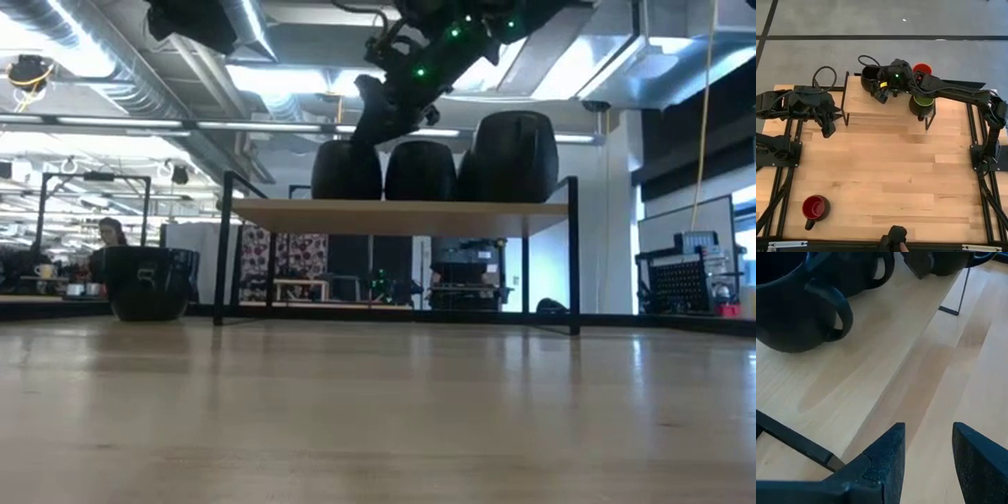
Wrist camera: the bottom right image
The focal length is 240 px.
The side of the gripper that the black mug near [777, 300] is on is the left.
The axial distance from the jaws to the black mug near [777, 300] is 0.13m.
